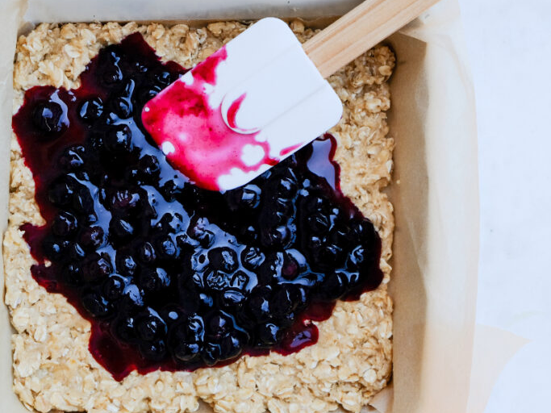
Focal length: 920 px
Q1. Compute the depth of the oat crust in camera coordinates.
A1. 44.6 cm.

Q2. Please determine how far apart the oat crust at x=248, y=377 and the parchment paper liner at x=415, y=192 are.
A2. 11.9 cm.

Q3. Distance between the point at x=532, y=327 and the point at x=507, y=146 please
A3. 9.6 cm.

Q4. Depth reading at the parchment paper liner?
A4. 44.0 cm.

Q5. From the camera, how far is the point at x=248, y=378?
A5. 44.6 cm.

Q6. How far into the scene is the point at x=507, y=146, counting from the camera?
A6. 48.7 cm.

